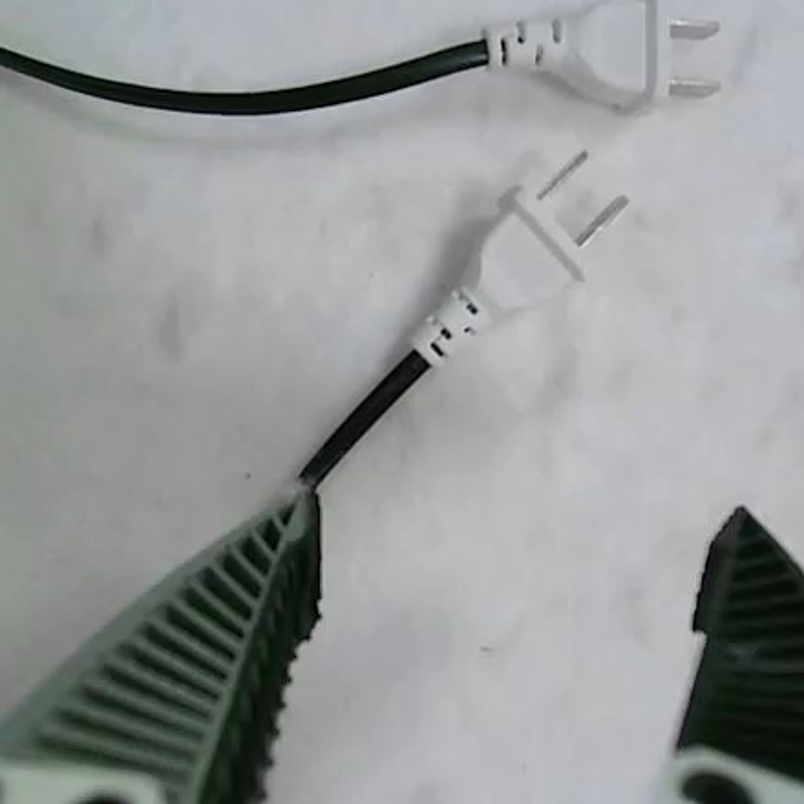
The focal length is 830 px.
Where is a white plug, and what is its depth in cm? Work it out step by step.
Position in the image: (609, 50)
Edges: (596, 3), (615, 106)
Apparent size = √((615 − 596)² + (106 − 3)²) = 105 px
Actual size ≈ 2.0 cm
Distance from the camera = focal length × actual size / apparent size = 830 × 2.0 / 105 = 15.8 cm
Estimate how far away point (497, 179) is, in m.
0.164
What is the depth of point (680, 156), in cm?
16.2
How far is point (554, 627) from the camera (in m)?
0.153
